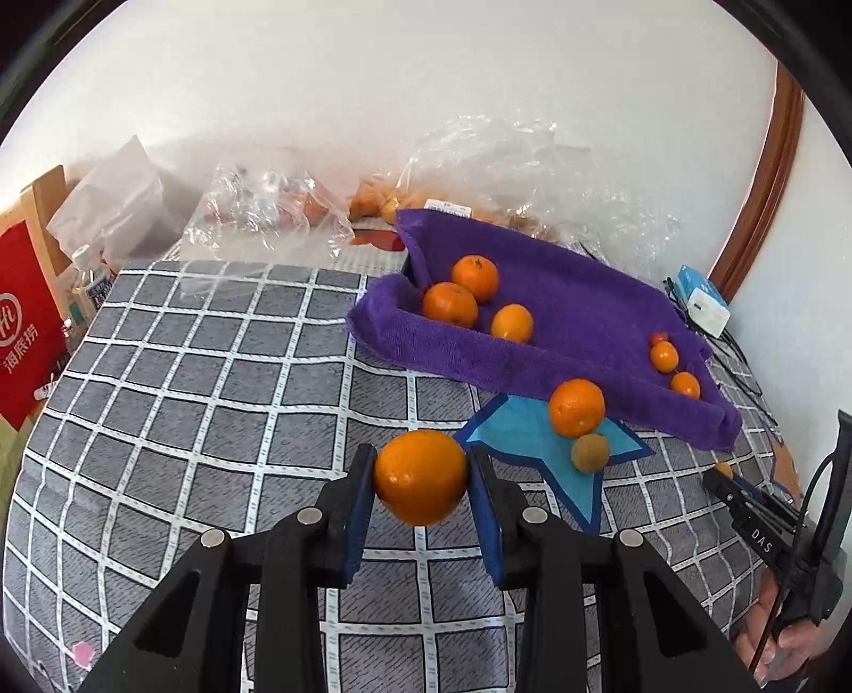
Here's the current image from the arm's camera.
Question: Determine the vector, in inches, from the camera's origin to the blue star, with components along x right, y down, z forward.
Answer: [3.0, 1.9, 7.8]

